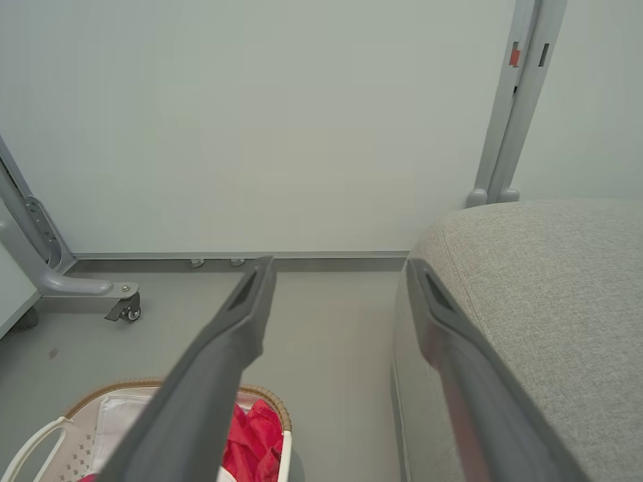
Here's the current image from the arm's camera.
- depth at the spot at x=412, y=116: 0.60 meters.
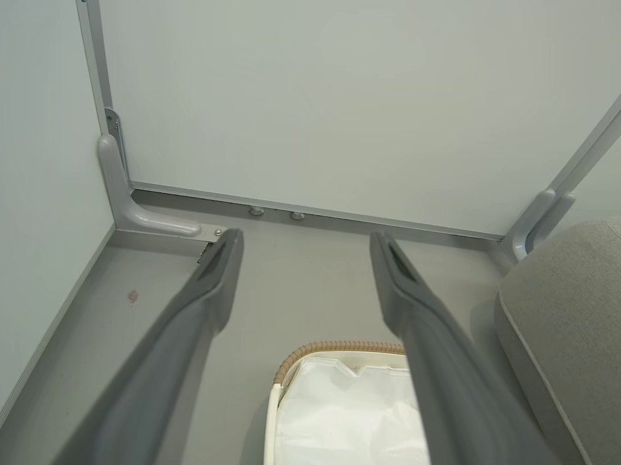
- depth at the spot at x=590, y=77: 0.58 meters.
